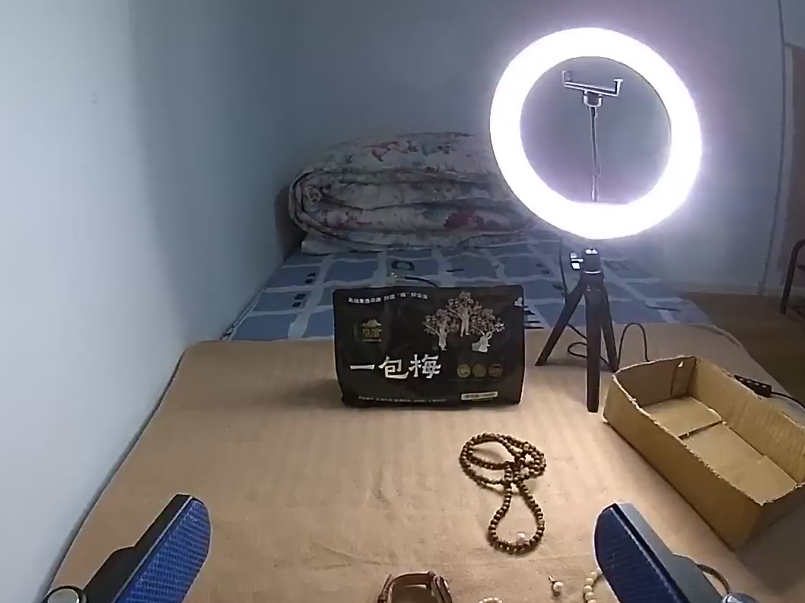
**Scanning the photo from the right edge inward, does the tripod at pixel (x=592, y=289) show up later than the brown watch at pixel (x=427, y=581)? Return JSON.**
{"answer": "no"}

**Is the brown watch at pixel (x=427, y=581) the wrong answer to 'which is more to the right in this image, the brown watch at pixel (x=427, y=581) or the tripod at pixel (x=592, y=289)?'
Return JSON.**
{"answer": "yes"}

**If someone denied that the brown watch at pixel (x=427, y=581) is farther from the camera than the tripod at pixel (x=592, y=289), would they be wrong or right? Return JSON.**
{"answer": "right"}

